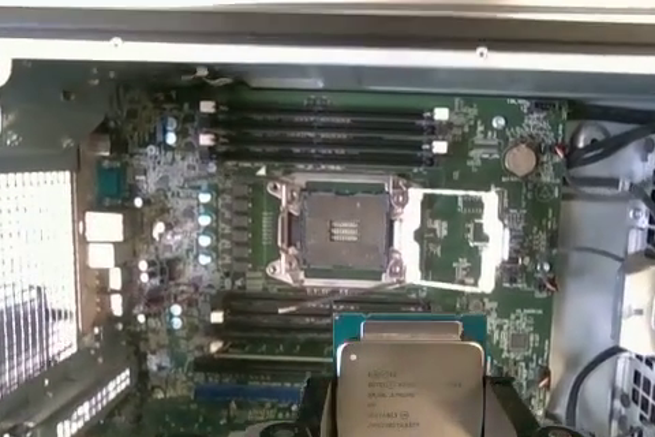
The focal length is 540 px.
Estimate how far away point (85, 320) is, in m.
0.340
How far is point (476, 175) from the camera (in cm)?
35.7
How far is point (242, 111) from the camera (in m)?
0.350
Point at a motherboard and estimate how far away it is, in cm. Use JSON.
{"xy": [285, 209], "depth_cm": 35.7}
